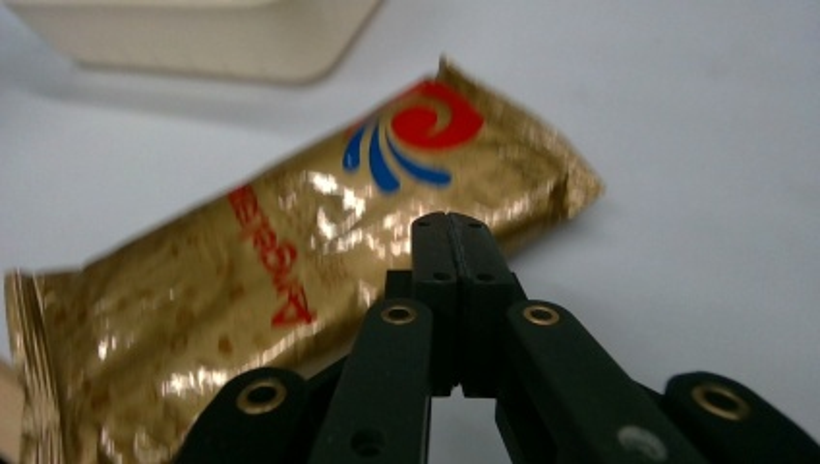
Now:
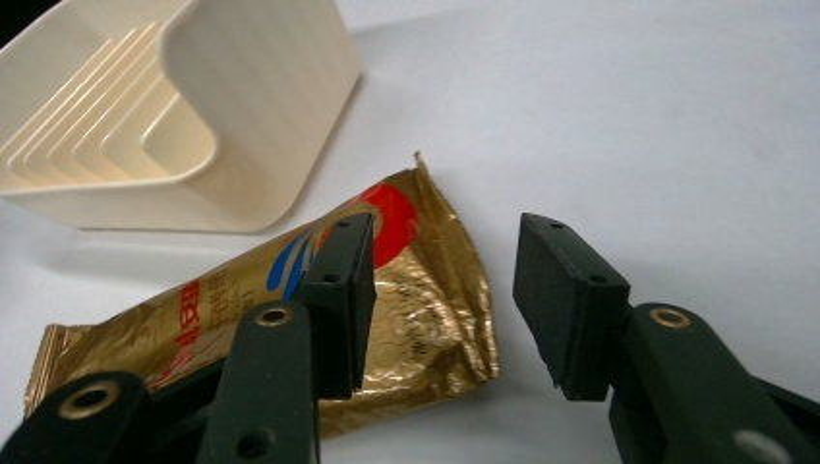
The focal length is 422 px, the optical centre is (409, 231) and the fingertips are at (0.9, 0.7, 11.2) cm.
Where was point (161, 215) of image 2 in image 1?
[205, 51]
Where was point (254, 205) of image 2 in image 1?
[307, 49]
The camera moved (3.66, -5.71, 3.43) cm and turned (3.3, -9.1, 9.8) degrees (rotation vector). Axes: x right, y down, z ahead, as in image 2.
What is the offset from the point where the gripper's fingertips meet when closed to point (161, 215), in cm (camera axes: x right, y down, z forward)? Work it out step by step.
In image 1: (205, 51)
Lens distortion: small
Corrected for the turn = (205, 51) rotated by (-3.3, 9.1, -9.8) degrees = (262, 118)
Parallax in x = 262 - 161 = 101 px
Pixels from centre = 262 - 409 = -147 px
Depth = (focal length * move right - pixels from centre * move ahead) / parallax = (422 * 3.66 - (-147) * 3.43) / 101 = (1544.52 - (-504.21)) / 101 = 2048.73 / 101 = 20.3 cm
Right of the camera = (x - centre x) * depth / focal length = (161 - 409) * 20.3 / 422 = -11.9 cm
Down from the camera = (y - centre y) * depth / focal length = (215 - 231) * 20.3 / 422 = -0.8 cm
Offset = (right, down, depth) - fingertips = (-11.9, -0.8, 20.3) - (0.9, 0.7, 11.2) = (-12.8, -1.5, 9.1) cm
Would the fingertips close on that exact spot? no
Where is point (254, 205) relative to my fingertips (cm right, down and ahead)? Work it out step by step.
In image 1: (307, 49)
Lens distortion: small
Corrected for the turn = (307, 49) rotated by (-3.3, 9.1, -9.8) degrees = (351, 95)
Parallax in y = 95 - 205 = -110 px
Pixels from centre = 95 - 231 = -136 px
Depth = (focal length * move down - pixels from centre * move ahead) / parallax = (422 * (-5.71) - (-136) * 3.43) / (-110) = (-2409.62 - (-466.48)) / (-110) = -1943.14 / (-110) = 17.7 cm
Right of the camera = (x - centre x) * depth / focal length = (254 - 409) * 17.7 / 422 = -6.5 cm
Down from the camera = (y - centre y) * depth / focal length = (205 - 231) * 17.7 / 422 = -1.1 cm
Offset = (right, down, depth) - fingertips = (-6.5, -1.1, 17.7) - (0.9, 0.7, 11.2) = (-7.4, -1.8, 6.5) cm
Would the fingertips close on that exact spot? no
